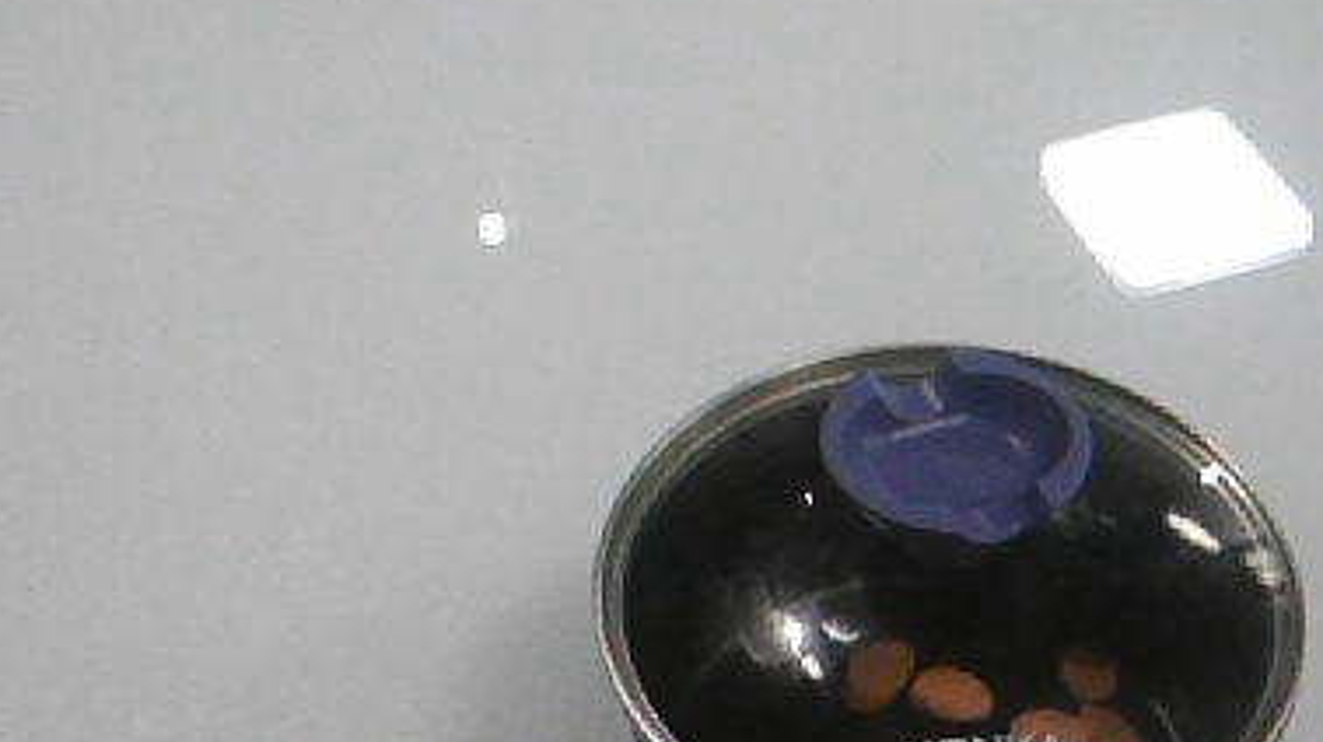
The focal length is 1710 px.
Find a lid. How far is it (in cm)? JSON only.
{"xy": [1065, 694], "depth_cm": 49.1}
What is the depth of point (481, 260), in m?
0.642
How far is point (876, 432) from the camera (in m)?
0.389
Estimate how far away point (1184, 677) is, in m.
0.458
